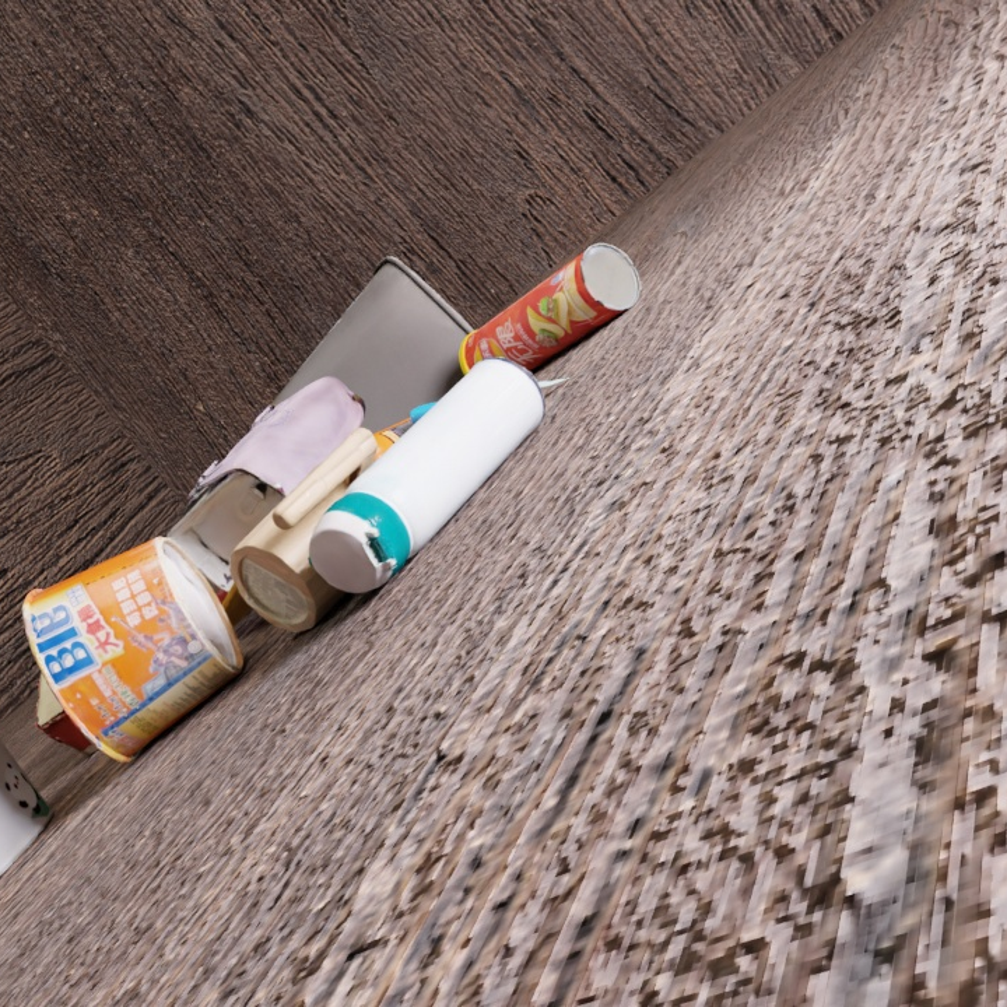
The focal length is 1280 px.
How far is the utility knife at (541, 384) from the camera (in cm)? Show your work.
Opposite edges: (407, 415), (568, 378)
Actual size across the line of sight ≈ 14.7 cm
Size in pixels = √((568 - 407)² + (415 - 378)²) = 165 px
Distance = focal length × actual size / size in pixels = 1280 × 14.7 / 165 = 114.0 cm
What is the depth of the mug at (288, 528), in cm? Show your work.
Opposite edges: (379, 445), (237, 589)
Actual size across the line of sight ≈ 14.5 cm
Size in pixels = √((379 - 237)² + (589 - 445)²) = 202 px
Distance = focal length × actual size / size in pixels = 1280 × 14.5 / 202 = 91.9 cm
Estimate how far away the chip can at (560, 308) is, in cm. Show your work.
Opposite edges: (463, 374), (627, 254)
Actual size across the line of sight ≈ 20.4 cm
Size in pixels = √((627 - 463)² + (374 - 254)²) = 203 px
Distance = focal length × actual size / size in pixels = 1280 × 20.4 / 203 = 128.6 cm
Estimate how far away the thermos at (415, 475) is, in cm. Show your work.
Opposite edges: (323, 579), (530, 372)
Actual size across the line of sight ≈ 20.4 cm
Size in pixels = √((530 - 323)² + (579 - 372)²) = 293 px
Distance = focal length × actual size / size in pixels = 1280 × 20.4 / 293 = 89.1 cm
